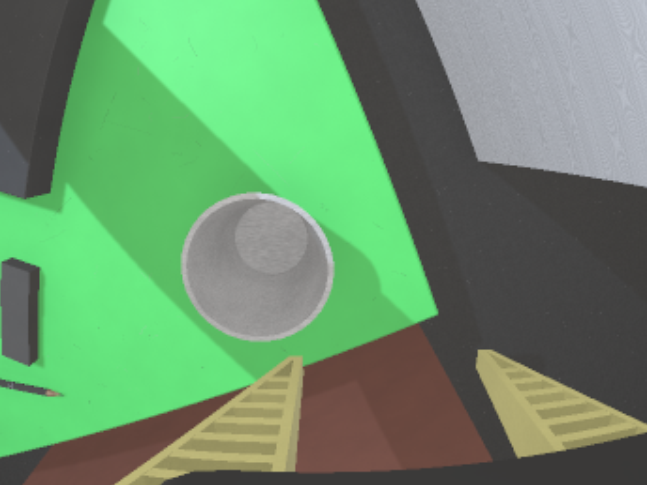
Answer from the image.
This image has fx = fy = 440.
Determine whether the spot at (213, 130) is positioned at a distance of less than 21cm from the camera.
No.

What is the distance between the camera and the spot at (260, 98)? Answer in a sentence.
Looking through the camera, the spot at (260, 98) is about 28.8cm away.

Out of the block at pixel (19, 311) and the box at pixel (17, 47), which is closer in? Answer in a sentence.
For the block at pixel (19, 311) versus the box at pixel (17, 47), closer to the camera is the box.

